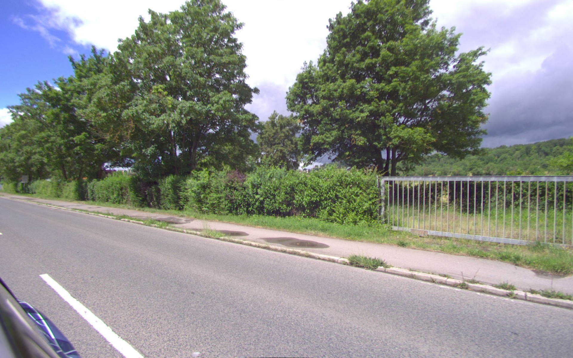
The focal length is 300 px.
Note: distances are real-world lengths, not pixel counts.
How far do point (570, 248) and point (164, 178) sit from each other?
1847 cm

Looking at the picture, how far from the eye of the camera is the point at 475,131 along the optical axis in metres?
18.8

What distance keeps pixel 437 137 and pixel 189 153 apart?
15.8m

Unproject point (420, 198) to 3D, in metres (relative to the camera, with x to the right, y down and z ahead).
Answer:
(4.14, 0.60, 8.89)

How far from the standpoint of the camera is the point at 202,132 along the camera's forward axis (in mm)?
19878

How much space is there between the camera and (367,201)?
9.89 m

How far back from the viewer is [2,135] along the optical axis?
162 feet

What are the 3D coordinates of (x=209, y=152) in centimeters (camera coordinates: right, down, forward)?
(-533, -180, 2197)

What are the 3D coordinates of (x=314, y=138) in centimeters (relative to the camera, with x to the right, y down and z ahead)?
(198, -236, 1844)

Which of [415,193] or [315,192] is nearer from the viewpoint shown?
[415,193]

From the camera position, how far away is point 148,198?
2000 centimetres

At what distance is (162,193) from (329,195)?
11940 mm

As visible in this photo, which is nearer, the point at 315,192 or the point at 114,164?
the point at 315,192

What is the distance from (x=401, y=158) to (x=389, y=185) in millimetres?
12650

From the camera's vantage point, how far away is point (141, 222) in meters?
12.6

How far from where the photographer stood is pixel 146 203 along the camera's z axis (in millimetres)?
20664

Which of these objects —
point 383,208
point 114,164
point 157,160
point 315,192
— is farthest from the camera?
point 114,164

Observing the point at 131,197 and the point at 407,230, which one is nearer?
the point at 407,230

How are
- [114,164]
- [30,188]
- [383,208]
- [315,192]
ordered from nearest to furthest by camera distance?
[383,208] → [315,192] → [114,164] → [30,188]

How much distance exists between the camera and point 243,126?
20.7 m

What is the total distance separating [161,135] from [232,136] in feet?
15.6

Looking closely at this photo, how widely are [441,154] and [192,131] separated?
1466 centimetres

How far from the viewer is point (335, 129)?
2065cm
